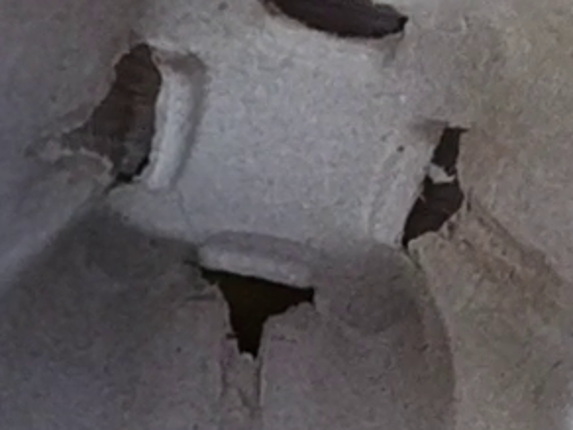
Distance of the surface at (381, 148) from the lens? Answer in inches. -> 4 inches from the camera.
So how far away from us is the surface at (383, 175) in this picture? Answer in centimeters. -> The surface at (383, 175) sits about 10 centimeters away.
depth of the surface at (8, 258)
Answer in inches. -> It's roughly 3 inches from the lens.
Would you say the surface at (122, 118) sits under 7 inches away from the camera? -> Yes.
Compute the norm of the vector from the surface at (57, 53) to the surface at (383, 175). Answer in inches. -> My estimate is 2 inches.
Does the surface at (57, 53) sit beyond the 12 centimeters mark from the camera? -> No.
